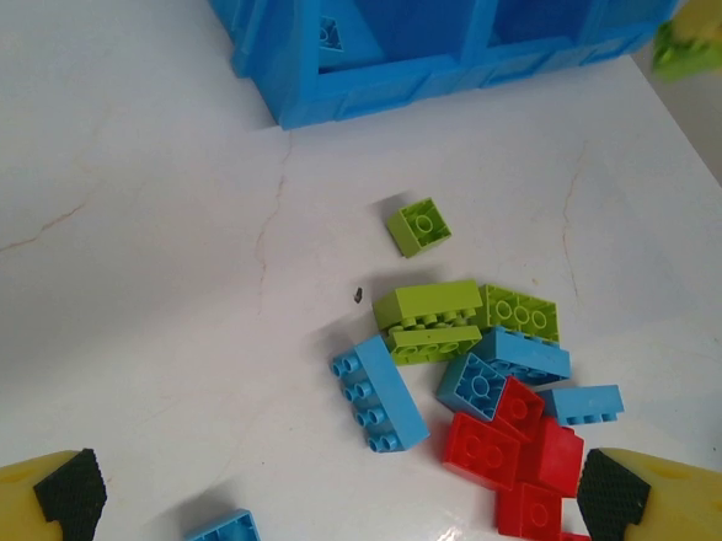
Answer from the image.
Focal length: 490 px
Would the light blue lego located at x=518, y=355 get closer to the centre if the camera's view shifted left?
no
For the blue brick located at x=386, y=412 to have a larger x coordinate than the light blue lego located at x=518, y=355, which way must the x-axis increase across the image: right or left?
left
